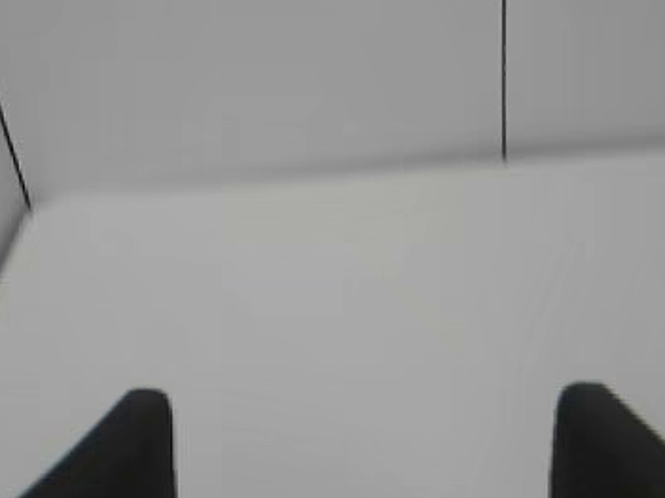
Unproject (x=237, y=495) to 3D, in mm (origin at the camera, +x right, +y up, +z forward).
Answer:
(-47, -121, 472)

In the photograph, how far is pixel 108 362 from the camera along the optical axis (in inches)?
21.67

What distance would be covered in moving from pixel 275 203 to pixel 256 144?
0.071 meters

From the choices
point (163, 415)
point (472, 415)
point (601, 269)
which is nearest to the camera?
point (163, 415)

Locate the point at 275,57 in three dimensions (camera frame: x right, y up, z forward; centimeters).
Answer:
(-4.1, 13.8, 66.3)

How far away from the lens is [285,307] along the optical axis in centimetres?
57.1

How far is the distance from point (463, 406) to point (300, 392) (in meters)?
0.089

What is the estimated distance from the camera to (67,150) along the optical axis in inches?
27.94

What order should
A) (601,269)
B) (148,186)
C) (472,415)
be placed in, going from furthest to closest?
(148,186) → (601,269) → (472,415)

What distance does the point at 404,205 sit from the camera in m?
0.638

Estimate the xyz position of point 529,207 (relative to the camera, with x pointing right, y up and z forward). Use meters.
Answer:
(0.132, 0.028, 0.623)

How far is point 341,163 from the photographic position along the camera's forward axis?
27.29 inches

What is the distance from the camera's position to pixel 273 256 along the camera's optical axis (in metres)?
0.609

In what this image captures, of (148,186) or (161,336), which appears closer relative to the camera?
(161,336)

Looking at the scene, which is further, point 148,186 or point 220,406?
point 148,186

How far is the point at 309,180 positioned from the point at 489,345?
20.5 centimetres

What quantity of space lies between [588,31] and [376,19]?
0.151 m

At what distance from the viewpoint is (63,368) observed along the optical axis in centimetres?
55.0

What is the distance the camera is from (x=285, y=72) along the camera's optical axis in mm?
670

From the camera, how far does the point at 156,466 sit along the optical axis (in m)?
0.110

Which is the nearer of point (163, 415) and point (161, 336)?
point (163, 415)

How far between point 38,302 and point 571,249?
33.8cm

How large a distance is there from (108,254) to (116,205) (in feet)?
0.182
